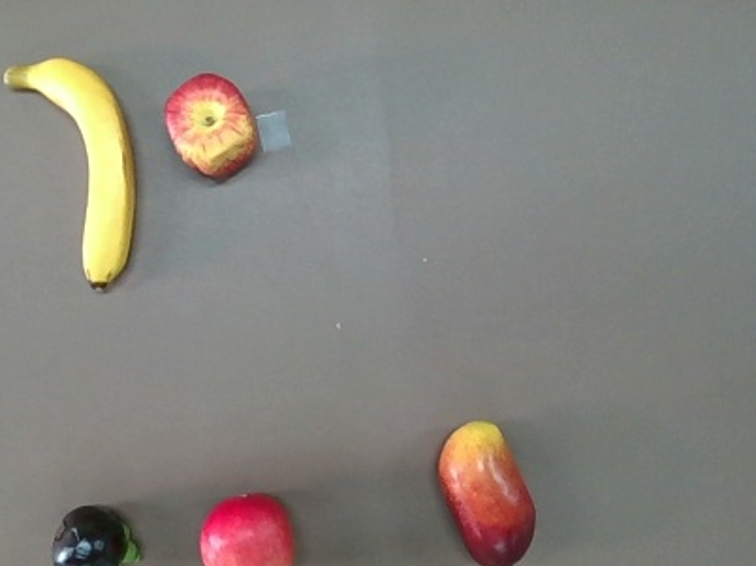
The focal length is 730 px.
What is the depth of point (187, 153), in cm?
54.3
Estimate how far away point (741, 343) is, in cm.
60.1
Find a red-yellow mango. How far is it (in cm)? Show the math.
Location: (484, 493)
Edges: (458, 429), (516, 562)
Size in pixels = sqrt((516 - 458)**2 + (562 - 429)**2) = 145 px
Actual size ~ 11.4 cm
Depth = focal length * actual size / size in pixels = 730 * 11.4 / 145 = 57.4 cm
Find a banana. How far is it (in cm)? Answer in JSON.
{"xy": [108, 170], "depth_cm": 57.0}
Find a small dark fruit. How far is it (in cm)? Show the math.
Location: (93, 546)
Edges: (52, 554), (131, 534)
Size in pixels = sqrt((131 - 52)**2 + (554 - 534)**2) = 81 px
Actual size ~ 6.4 cm
Depth = focal length * actual size / size in pixels = 730 * 6.4 / 81 = 57.7 cm
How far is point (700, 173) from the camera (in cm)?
58.8
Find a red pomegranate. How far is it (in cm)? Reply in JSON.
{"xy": [249, 546], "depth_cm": 56.4}
